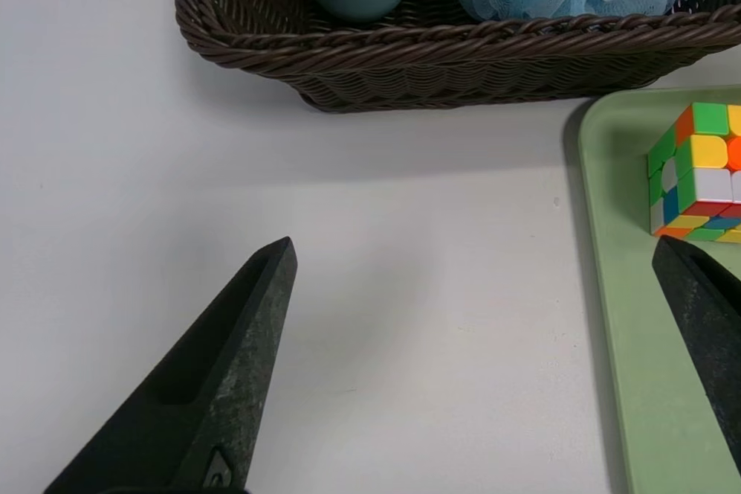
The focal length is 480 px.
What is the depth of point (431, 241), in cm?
29.3
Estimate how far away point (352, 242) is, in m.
0.294
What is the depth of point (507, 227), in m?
0.294
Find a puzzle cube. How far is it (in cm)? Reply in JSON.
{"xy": [726, 162], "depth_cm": 24.0}
